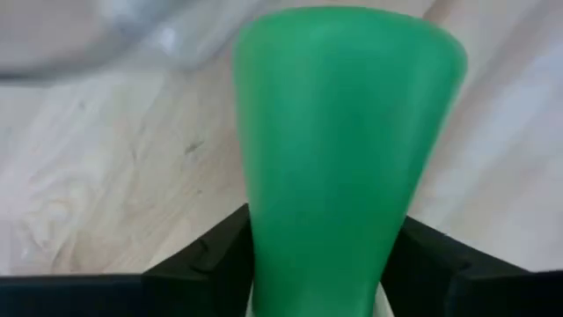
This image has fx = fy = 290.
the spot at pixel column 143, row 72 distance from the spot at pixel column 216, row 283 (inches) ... 5.0
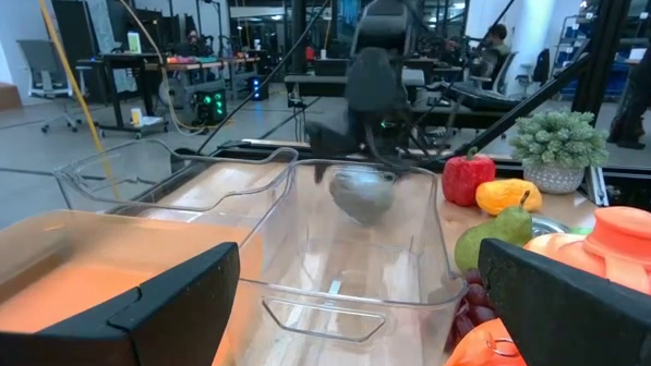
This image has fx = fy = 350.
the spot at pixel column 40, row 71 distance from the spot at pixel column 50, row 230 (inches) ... 203.7
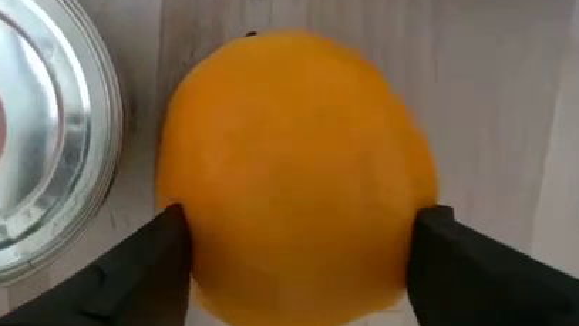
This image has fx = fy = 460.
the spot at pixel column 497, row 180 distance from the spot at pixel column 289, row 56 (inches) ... 4.1
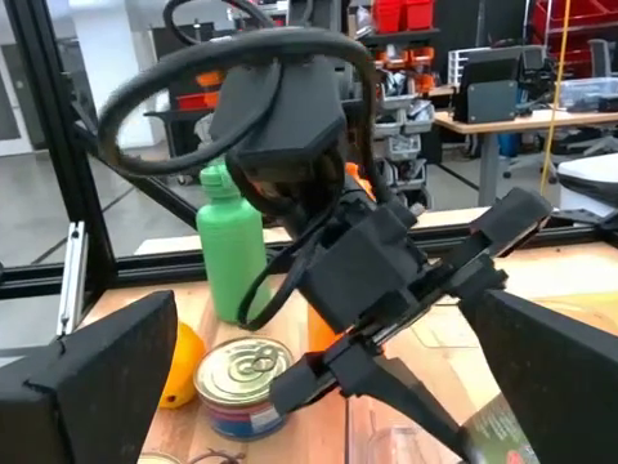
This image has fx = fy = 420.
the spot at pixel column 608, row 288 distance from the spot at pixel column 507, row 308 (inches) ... 20.1
